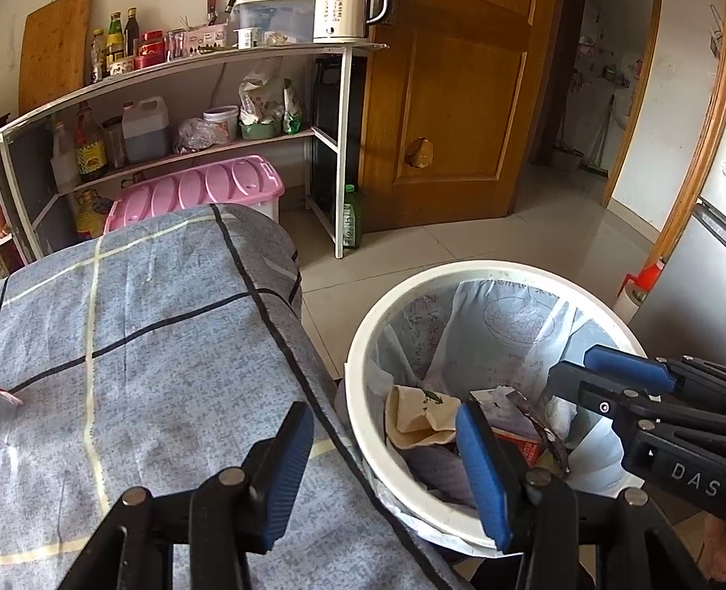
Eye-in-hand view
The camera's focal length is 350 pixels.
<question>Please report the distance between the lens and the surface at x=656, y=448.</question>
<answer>I'd say 0.075 metres.</answer>
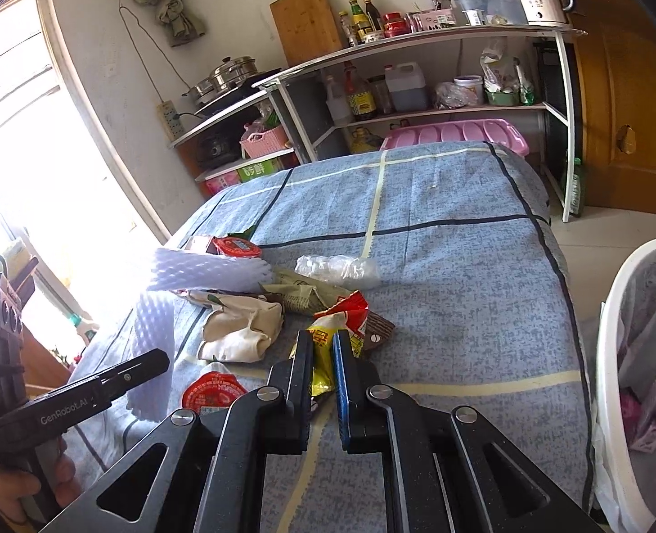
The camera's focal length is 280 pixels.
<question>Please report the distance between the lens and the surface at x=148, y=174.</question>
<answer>I'd say 1.112 metres.</answer>
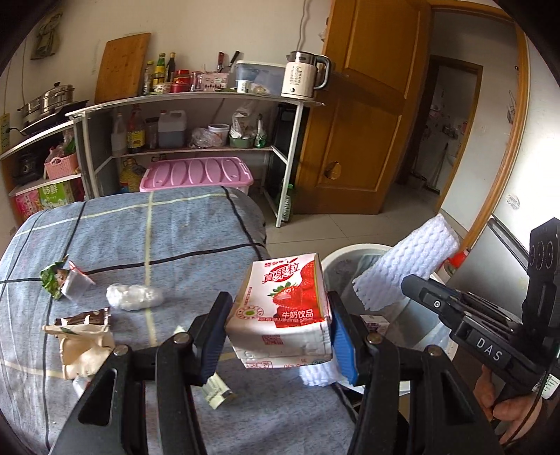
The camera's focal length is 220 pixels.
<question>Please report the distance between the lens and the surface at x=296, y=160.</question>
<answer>I'd say 1.203 metres.</answer>
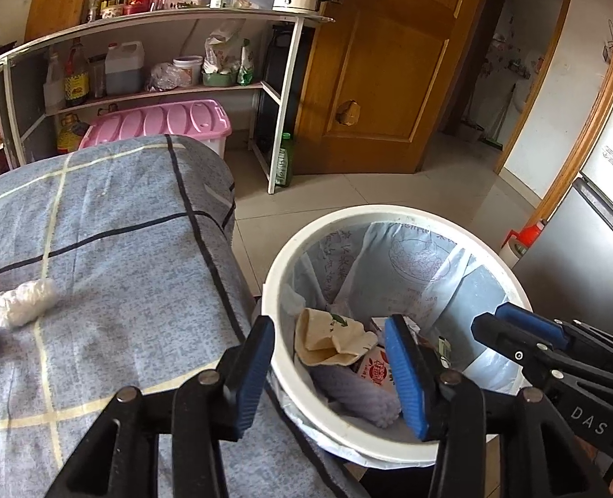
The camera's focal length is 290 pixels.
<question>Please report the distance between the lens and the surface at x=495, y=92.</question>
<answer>I'd say 2.384 metres.</answer>
